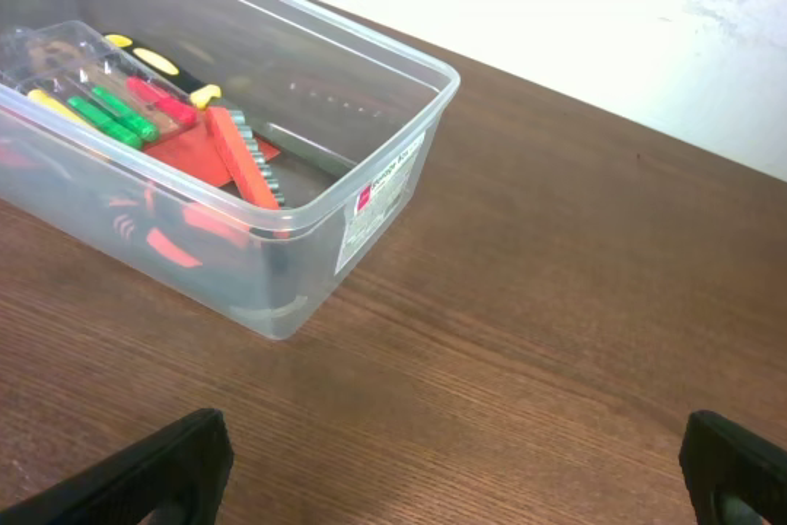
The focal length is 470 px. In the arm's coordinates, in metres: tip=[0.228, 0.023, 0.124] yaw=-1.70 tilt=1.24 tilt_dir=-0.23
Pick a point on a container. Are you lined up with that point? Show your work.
Container: pixel (344, 94)
Where the gripper would land, going straight down: below the image
Error right in the image ≈ -0.063 m
Error up in the image ≈ 0.280 m
Image right, in the arm's axes = (cos(yaw), sin(yaw)) = (cos(-1.70), sin(-1.70)) = (-0.129, -0.992)
Image up, in the arm's axes = (-sin(yaw), cos(yaw)) = (0.992, -0.129)
Move = error right × image right + error up × image up = -0.063 × (-0.129, -0.992) + 0.280 × (0.992, -0.129) = (0.286, 0.026) m
New position = tip + move = (0.228, 0.023) + (0.286, 0.026) = (0.514, 0.049) m
Distance to move = √(0.286² + 0.026²) = 0.287 m
Lined up (within 0.02 m)? 0.287 ≥ 0.02, so no
